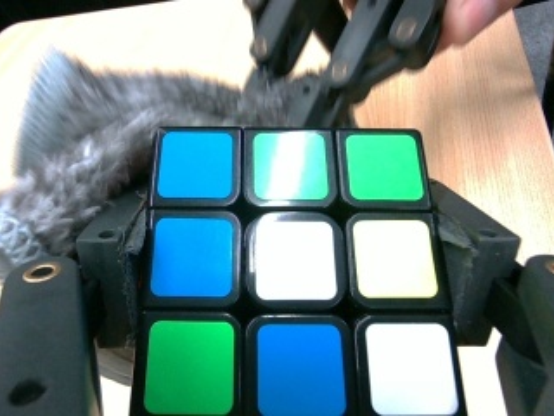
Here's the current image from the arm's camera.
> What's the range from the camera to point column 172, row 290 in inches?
2.8
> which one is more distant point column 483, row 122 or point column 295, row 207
point column 483, row 122
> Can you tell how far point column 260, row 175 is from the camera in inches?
3.2
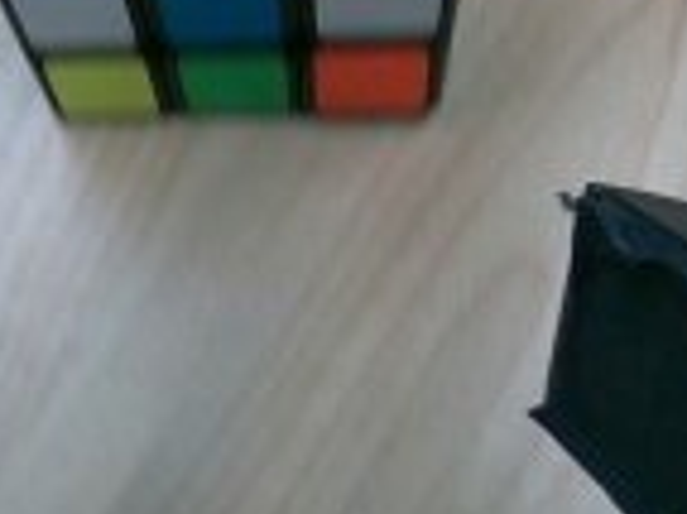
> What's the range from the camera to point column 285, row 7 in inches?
5.1
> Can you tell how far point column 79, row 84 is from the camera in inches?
5.7
